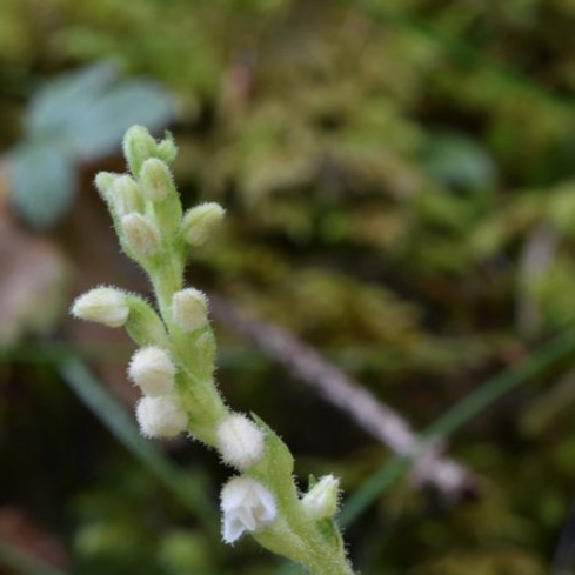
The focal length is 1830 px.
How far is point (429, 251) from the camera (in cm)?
24.8
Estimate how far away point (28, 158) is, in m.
0.235
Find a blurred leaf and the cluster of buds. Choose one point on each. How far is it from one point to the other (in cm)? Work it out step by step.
Blurred leaf: at (78, 134), depth ≈ 23.4 cm
Cluster of buds: at (199, 399), depth ≈ 11.5 cm
Difference in the image plane ≈ 4.1 cm
Depth difference = 23.4 - 11.5 = 11.9 cm
Straight-line distance = sqrt(difference in the image plane^2 + depth difference^2) = sqrt(4.1^2 + 11.9^2) = 12.6 cm
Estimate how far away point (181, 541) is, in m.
0.218
